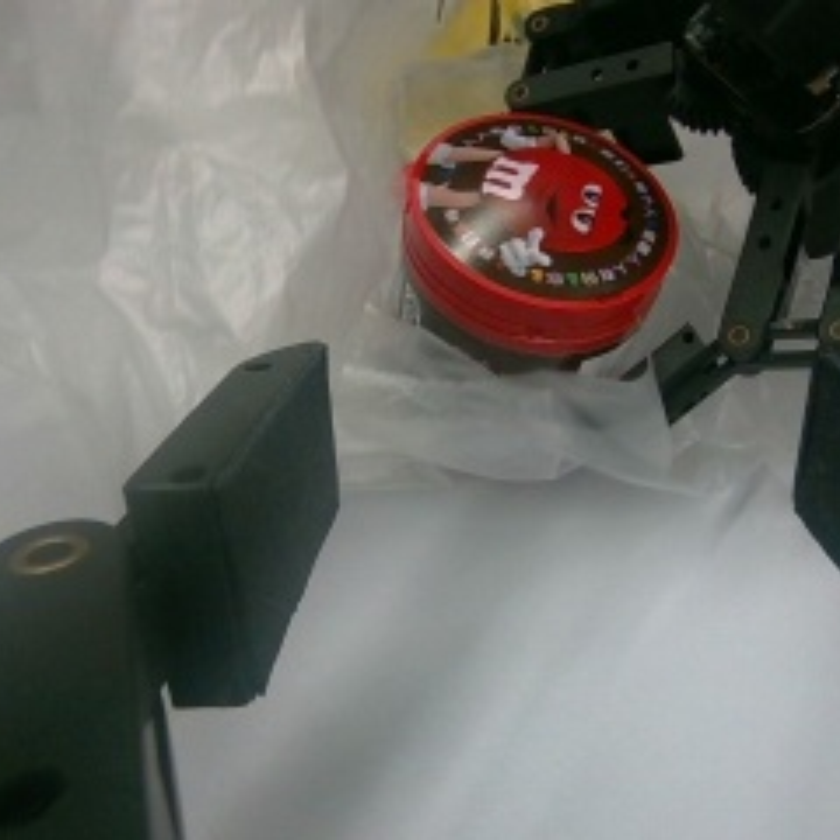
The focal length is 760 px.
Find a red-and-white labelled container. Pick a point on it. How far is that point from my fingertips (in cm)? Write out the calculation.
Where the fingertips would meet: at (586, 434), depth: about 11.2 cm
Red-and-white labelled container: at (540, 222), depth: about 17.3 cm
Ahead = object depth - fingertip depth = 17.3 - 11.2 = 6.1 cm
Right of the fingertips: about -0.5 cm
Down from the fingertips: about -4.7 cm
Total distance = sqrt(ahead^2 + right^2 + down^2) = sqrt(6.1^2 + (-0.5)^2 + (-4.7)^2) = 7.7 cm
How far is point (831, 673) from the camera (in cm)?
21.3
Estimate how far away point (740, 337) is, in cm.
18.3
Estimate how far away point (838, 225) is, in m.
0.190
